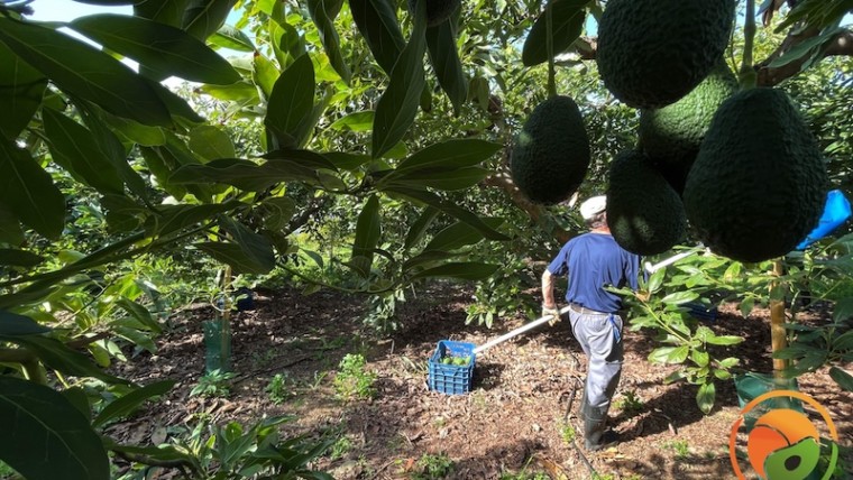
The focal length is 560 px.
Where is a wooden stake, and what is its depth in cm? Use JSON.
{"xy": [777, 321], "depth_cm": 312.0}
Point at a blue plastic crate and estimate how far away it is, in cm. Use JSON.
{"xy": [451, 371], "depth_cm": 443.6}
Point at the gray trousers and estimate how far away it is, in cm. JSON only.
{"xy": [599, 353], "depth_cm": 389.7}
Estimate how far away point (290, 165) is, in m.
0.938
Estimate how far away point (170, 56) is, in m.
0.955
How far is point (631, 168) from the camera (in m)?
1.045
